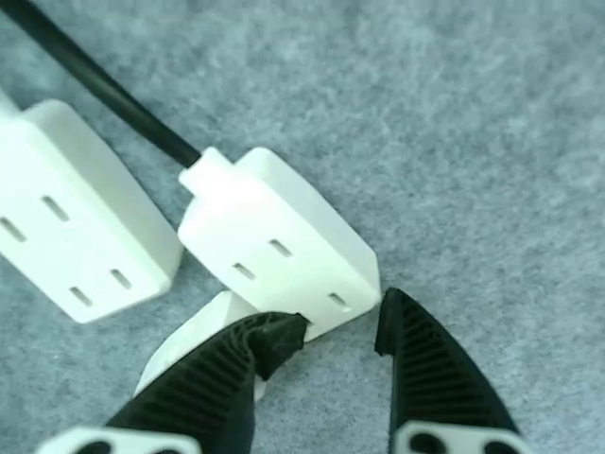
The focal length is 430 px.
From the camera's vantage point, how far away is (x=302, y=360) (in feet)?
0.650

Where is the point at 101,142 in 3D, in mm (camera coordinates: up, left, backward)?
(28, 69, -139)

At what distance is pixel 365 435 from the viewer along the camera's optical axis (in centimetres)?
22.8

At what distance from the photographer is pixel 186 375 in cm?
9.4

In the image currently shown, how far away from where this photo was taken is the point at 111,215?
130 millimetres

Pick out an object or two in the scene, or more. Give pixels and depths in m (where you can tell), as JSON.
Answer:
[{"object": "white outlet socket", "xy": [279, 241], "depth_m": 0.134}, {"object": "thick black cord", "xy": [99, 90]}]

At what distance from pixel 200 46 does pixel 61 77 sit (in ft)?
0.147

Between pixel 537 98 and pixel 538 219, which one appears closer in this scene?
pixel 537 98

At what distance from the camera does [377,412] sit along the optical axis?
218 millimetres

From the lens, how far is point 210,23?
0.420ft

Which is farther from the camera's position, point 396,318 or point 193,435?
point 396,318

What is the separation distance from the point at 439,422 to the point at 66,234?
11.4cm

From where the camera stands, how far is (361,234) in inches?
6.59

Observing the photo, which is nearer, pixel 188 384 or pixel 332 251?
pixel 188 384

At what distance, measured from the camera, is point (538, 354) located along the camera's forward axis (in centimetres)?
20.1

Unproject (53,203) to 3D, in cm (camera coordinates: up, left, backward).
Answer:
(0.7, 7.6, -12.5)

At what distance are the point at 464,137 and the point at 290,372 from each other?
13.0 cm

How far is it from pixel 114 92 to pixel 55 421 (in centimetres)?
17.6
